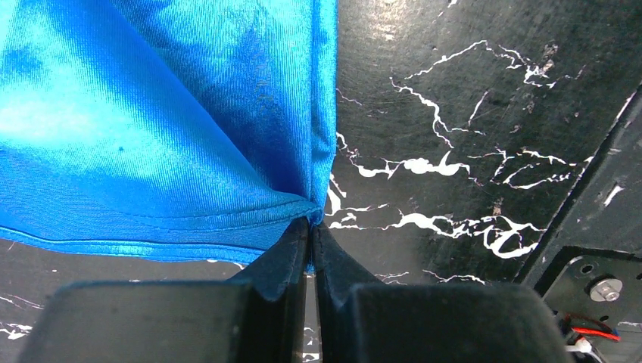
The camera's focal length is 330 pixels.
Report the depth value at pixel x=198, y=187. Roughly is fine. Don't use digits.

Fourteen centimetres

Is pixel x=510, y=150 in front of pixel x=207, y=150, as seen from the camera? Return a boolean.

False

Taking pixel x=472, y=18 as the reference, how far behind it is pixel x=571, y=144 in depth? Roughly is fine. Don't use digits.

Three centimetres

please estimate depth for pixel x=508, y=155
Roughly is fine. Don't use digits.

Seventeen centimetres

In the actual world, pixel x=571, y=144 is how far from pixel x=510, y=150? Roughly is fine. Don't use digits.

Three centimetres

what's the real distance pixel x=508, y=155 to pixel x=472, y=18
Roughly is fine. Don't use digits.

Seven centimetres

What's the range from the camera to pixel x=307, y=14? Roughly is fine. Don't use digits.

Twelve centimetres

